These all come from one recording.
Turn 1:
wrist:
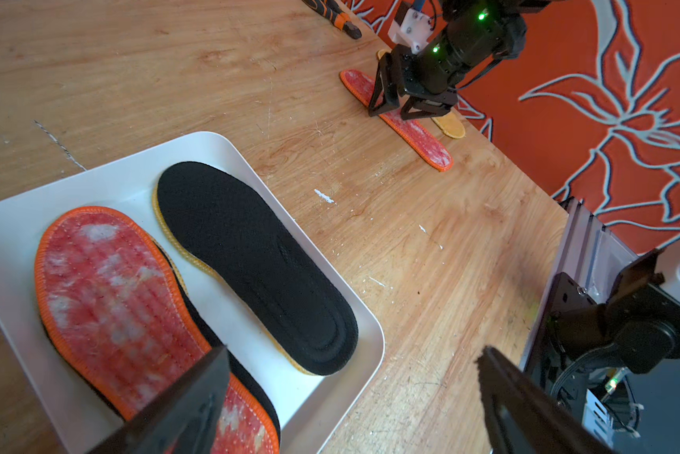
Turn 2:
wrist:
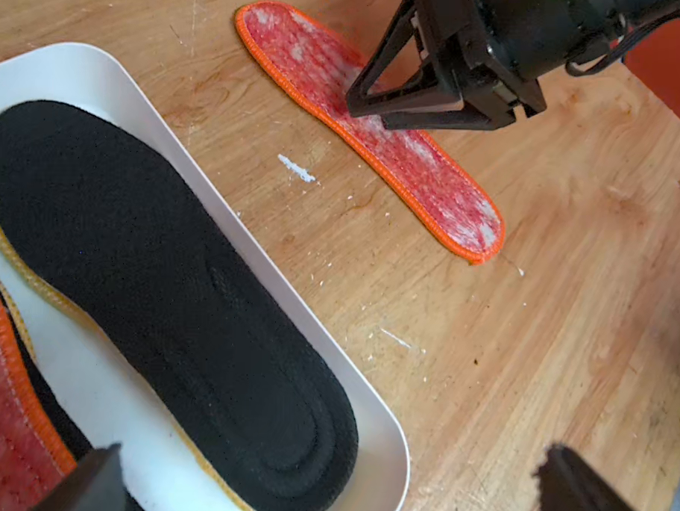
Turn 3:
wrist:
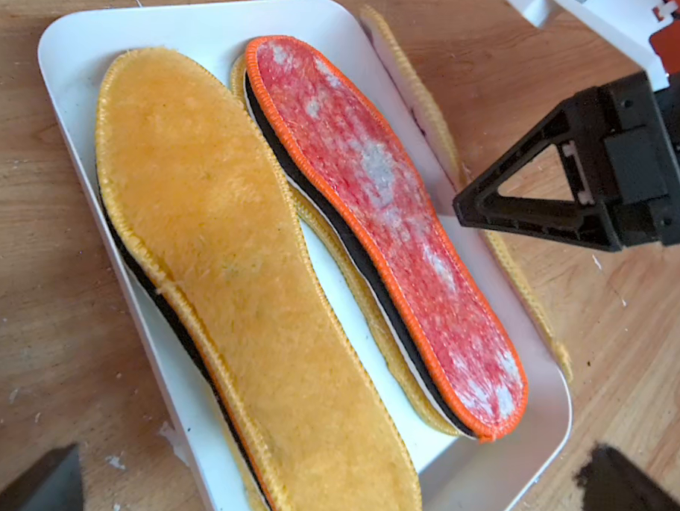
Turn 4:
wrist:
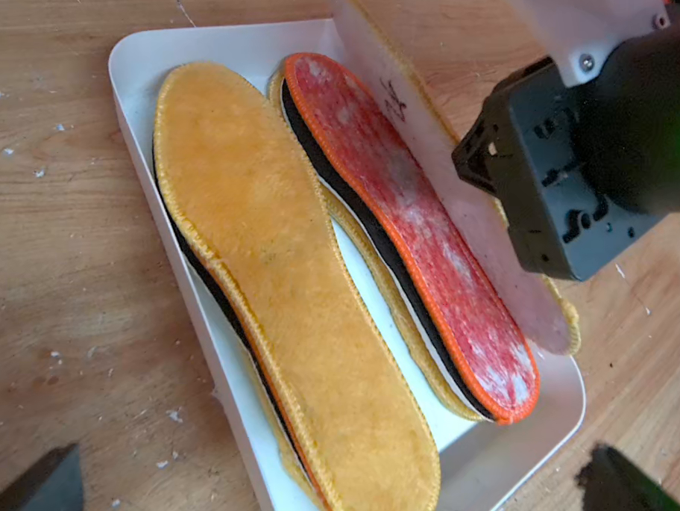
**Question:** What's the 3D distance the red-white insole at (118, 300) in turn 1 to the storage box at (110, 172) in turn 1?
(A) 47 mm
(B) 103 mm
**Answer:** (B)

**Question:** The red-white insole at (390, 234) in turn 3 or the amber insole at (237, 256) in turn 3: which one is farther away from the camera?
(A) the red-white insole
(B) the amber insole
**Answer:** (A)

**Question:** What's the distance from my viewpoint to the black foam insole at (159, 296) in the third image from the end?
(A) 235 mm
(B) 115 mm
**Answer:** (A)

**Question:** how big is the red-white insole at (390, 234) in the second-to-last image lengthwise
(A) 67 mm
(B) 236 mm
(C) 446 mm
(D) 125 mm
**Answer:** (B)

